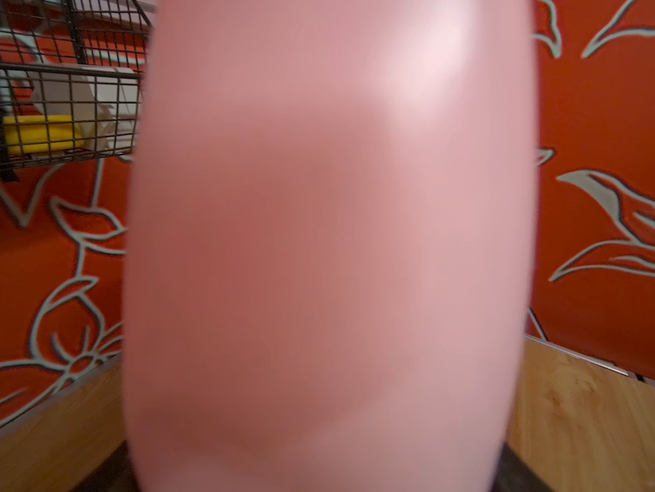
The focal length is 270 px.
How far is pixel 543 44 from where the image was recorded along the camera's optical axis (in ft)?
1.241

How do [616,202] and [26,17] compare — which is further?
[616,202]

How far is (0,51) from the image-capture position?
23.0cm

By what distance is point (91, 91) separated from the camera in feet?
0.561

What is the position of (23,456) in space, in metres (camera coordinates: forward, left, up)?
(0.267, 0.296, -0.191)

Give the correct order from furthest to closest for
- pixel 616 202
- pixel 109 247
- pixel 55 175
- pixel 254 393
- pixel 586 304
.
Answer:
pixel 586 304
pixel 616 202
pixel 109 247
pixel 55 175
pixel 254 393

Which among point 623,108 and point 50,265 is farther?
point 623,108

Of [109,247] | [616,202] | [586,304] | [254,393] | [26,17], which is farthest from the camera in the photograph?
[586,304]

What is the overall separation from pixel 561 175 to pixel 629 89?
114 mm

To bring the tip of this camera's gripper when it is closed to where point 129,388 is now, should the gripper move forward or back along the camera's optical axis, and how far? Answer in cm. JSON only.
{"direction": "back", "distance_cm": 4.5}

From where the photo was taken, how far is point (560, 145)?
40.7 centimetres

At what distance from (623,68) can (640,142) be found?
93mm

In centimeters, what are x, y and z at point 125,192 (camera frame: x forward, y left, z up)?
(35.3, 26.5, 6.6)

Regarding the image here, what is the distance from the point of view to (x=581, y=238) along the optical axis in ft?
1.422

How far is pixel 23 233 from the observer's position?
0.912ft

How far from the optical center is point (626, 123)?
1.202 ft

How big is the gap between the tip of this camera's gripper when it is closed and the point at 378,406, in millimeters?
60

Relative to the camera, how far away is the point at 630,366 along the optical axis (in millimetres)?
465

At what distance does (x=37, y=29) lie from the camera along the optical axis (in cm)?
24.1

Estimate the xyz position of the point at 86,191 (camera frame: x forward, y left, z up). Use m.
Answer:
(0.316, 0.285, 0.060)

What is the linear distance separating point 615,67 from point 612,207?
17.4 centimetres

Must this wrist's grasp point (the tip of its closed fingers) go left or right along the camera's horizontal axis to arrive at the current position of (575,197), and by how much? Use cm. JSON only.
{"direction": "right", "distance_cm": 37.5}

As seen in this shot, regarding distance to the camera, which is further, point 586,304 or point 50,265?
point 586,304

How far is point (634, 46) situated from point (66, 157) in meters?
0.610

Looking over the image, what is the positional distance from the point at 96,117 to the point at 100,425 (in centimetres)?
29.9

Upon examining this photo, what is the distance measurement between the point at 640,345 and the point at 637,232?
0.587ft

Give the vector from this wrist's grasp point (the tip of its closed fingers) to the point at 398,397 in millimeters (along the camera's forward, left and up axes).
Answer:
(-53, -13, 26)
